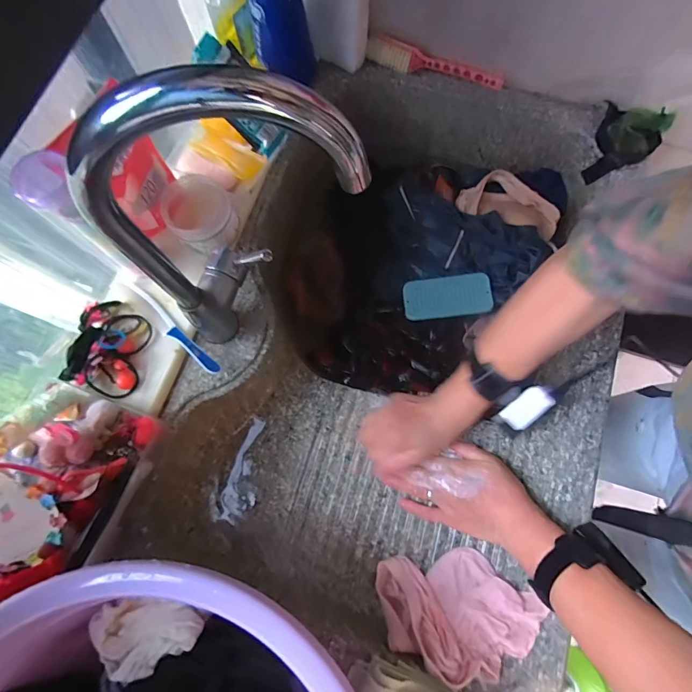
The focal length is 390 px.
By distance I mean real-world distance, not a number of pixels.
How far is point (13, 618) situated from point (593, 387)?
615 mm

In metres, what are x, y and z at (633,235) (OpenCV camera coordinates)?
(0.215, -0.083, 0.295)

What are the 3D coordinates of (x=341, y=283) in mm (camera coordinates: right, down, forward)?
(-8, -110, 689)

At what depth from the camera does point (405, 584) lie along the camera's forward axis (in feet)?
1.535

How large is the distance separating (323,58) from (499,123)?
0.303m

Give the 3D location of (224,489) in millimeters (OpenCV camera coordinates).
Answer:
(-172, 204, 558)

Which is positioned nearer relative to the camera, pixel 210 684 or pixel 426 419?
pixel 210 684

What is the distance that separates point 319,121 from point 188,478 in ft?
1.645

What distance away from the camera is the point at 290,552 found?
522mm

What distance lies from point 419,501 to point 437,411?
0.129 m

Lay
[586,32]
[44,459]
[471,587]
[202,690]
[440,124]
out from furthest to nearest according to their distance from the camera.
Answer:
[440,124], [586,32], [471,587], [44,459], [202,690]

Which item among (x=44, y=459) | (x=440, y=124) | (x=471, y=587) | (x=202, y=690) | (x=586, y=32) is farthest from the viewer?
(x=440, y=124)

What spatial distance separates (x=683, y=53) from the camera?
0.516 metres

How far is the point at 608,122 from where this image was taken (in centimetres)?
61.3

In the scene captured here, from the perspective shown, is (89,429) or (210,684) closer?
(210,684)

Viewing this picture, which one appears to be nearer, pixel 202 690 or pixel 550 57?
pixel 202 690

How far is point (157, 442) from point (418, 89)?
64.9cm

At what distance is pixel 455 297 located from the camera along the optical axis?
642 mm

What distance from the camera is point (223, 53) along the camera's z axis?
507mm

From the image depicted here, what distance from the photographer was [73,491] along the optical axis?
0.399 meters

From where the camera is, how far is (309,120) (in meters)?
0.222

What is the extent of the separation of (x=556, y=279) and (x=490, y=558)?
0.334 metres

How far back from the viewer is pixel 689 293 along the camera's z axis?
284 mm
